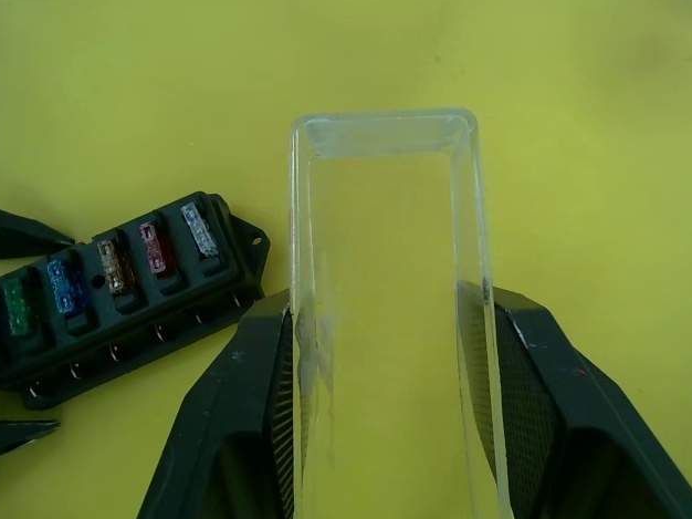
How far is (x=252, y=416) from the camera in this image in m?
0.061

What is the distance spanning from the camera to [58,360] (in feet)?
0.432

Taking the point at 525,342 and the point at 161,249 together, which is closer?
the point at 525,342

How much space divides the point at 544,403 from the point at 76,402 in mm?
147

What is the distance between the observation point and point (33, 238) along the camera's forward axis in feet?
0.503

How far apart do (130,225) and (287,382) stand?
99 millimetres

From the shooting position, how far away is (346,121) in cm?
10.0

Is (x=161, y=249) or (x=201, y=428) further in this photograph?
(x=161, y=249)

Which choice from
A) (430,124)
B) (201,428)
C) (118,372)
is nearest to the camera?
(201,428)

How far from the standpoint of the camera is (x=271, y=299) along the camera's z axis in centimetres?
8.5

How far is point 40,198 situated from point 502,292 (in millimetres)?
176

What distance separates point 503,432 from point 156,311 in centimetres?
10.5

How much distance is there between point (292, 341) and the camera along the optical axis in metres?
0.079

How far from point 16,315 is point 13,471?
0.169 ft

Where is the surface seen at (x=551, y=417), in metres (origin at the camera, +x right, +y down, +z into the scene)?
(0.029, 0.023, 0.062)

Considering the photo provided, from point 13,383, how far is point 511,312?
0.477 ft

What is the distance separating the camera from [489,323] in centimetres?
8.2

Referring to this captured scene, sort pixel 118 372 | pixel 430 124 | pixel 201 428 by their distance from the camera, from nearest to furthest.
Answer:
1. pixel 201 428
2. pixel 430 124
3. pixel 118 372

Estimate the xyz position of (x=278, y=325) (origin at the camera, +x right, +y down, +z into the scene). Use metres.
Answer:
(-0.012, 0.012, 0.075)

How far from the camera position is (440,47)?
186mm

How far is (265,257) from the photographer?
0.151m

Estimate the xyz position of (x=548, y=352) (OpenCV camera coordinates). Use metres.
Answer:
(0.032, 0.015, 0.068)

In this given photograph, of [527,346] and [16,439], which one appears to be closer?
[527,346]
